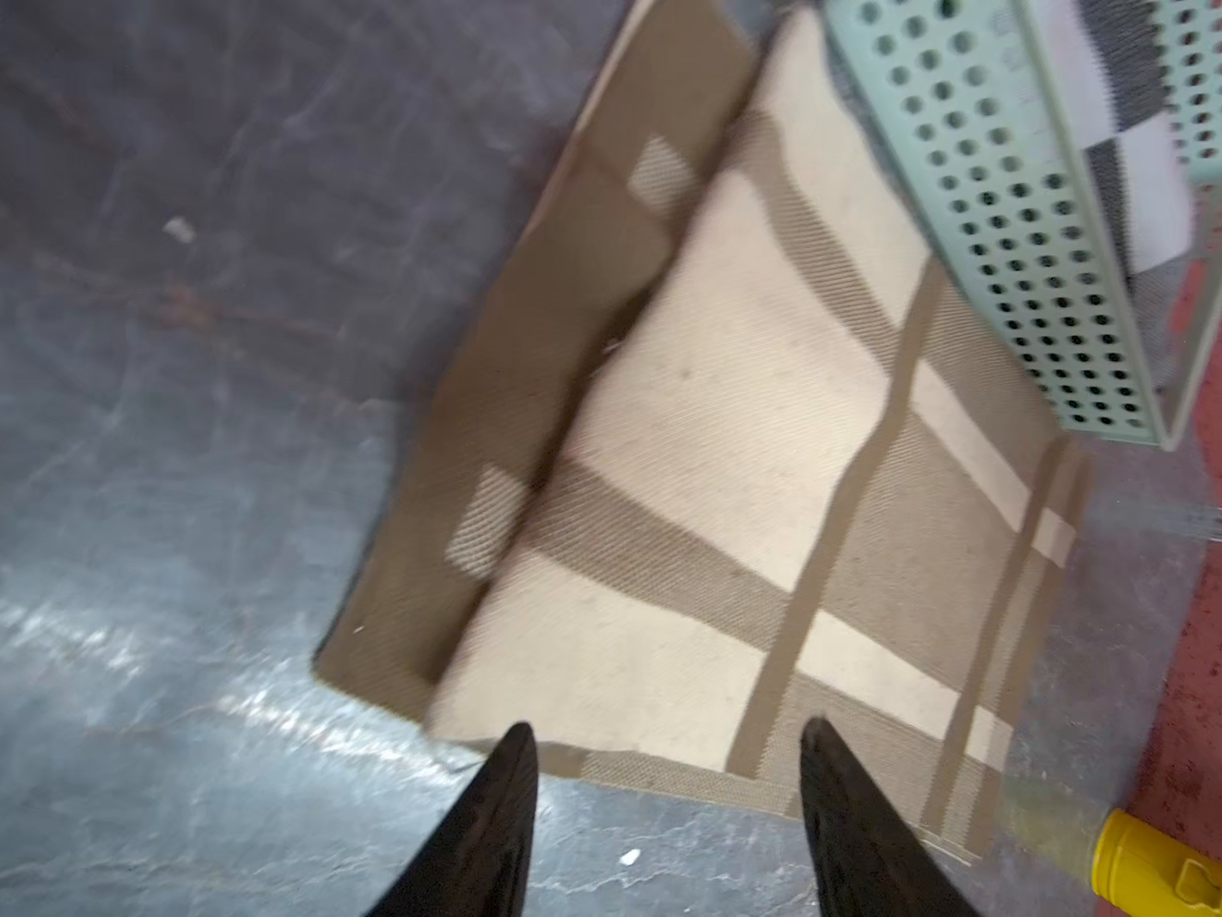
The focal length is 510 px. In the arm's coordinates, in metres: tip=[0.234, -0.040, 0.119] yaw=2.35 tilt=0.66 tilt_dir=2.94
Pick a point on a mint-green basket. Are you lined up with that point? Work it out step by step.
Mint-green basket: at (947, 62)
Spot straight below the gripper: (522, 588)
Offset right in the image: about 0.191 m
Offset up in the image: about 0.198 m
Image right, in the arm's axes = (cos(yaw), sin(yaw)) = (cos(2.35), sin(2.35)) = (-0.703, 0.711)
Image up, in the arm's axes = (-sin(yaw), cos(yaw)) = (-0.711, -0.703)
Move = offset right * image right + offset up * image up = 0.191 * (-0.703, 0.711) + 0.198 * (-0.711, -0.703) = (-0.275, -0.003) m
New position = tip + move = (0.234, -0.040) + (-0.275, -0.003) = (-0.041, -0.043) m
Length of the move = sqrt((-0.275)^2 + (-0.003)^2) = 0.275 m
Lined up (within 0.02 m)? 0.275 >= 0.02, so no
